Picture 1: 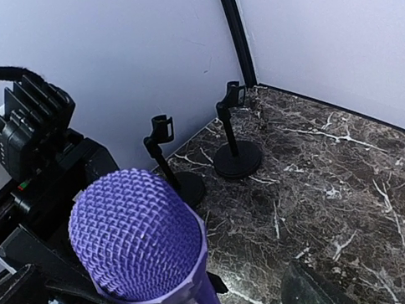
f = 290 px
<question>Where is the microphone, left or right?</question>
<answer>Left.</answer>
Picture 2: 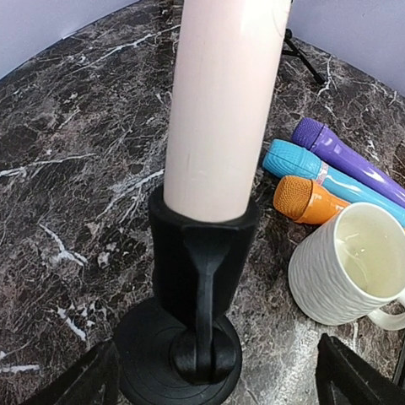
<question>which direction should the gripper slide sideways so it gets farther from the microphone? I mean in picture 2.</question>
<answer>Left.</answer>
